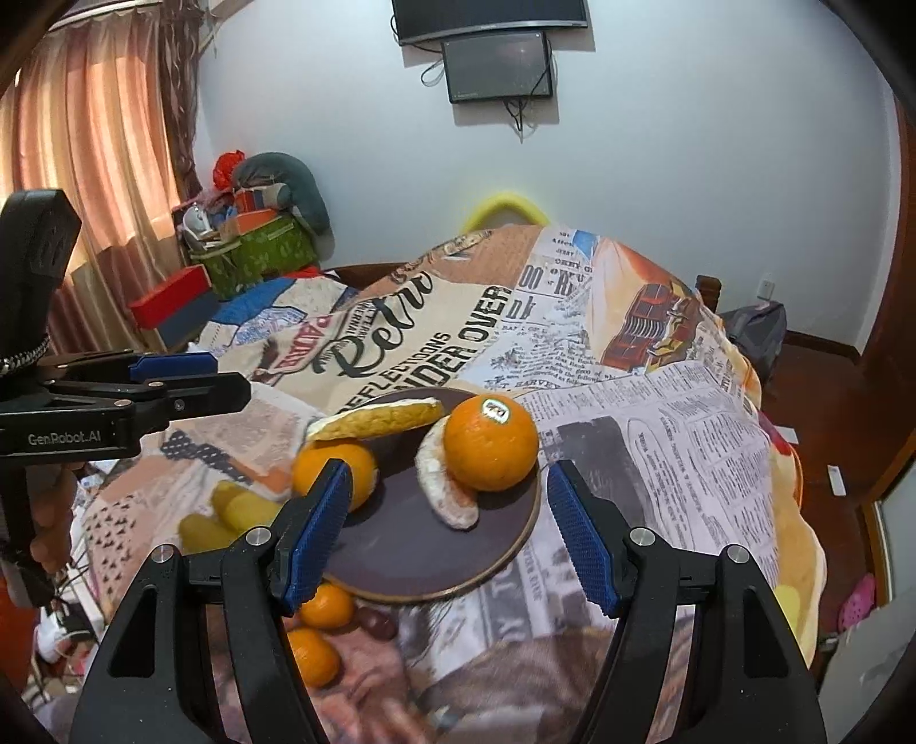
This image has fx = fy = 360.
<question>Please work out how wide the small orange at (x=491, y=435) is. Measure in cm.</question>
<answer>6.3</answer>
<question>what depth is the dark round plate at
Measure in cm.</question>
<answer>22.3</answer>
